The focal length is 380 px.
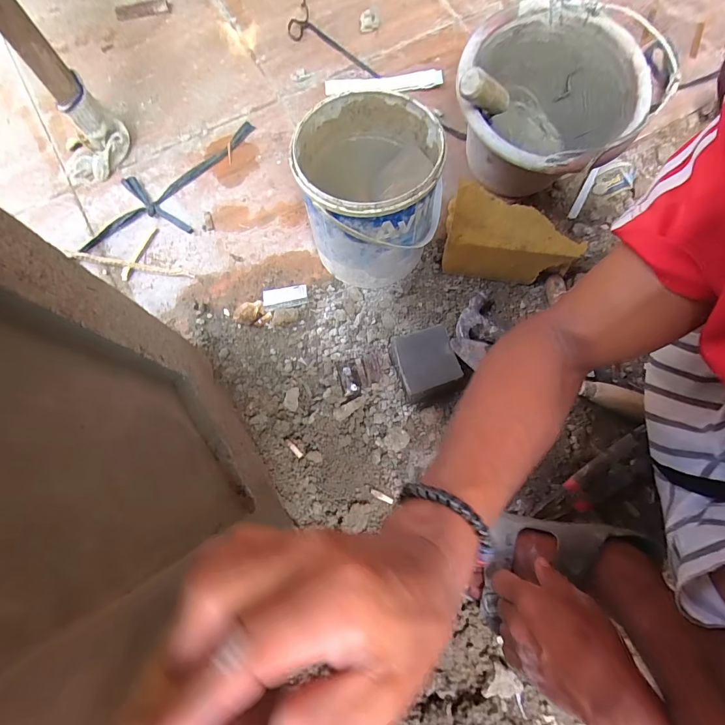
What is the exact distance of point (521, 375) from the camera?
0.29 metres

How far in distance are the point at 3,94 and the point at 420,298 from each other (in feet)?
2.67

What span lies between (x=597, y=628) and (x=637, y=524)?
249mm

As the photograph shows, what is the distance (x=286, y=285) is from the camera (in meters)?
0.60

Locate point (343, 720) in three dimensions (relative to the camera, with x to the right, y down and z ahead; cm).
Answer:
(-0.7, 13.3, 14.1)

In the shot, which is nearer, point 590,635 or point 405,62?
point 590,635

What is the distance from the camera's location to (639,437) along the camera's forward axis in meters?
0.44

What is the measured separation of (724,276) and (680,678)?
0.821 ft

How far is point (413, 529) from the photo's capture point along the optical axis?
0.21 meters

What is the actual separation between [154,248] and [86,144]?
226mm

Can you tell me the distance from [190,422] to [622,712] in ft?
1.42

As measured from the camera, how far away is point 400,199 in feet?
1.37

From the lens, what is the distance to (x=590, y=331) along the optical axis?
279 mm

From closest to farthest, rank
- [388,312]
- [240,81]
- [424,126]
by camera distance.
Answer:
[424,126]
[388,312]
[240,81]

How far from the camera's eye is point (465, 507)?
213 millimetres

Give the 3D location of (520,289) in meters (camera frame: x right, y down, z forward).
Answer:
(0.243, -0.112, 0.581)

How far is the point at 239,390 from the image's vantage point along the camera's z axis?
553 mm

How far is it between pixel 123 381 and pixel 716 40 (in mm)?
1127

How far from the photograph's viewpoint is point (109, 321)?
31.7 centimetres

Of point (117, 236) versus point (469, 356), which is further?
point (117, 236)

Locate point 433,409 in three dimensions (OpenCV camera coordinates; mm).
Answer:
(92, 62, 495)

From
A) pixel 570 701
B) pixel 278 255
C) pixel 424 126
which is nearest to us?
pixel 570 701
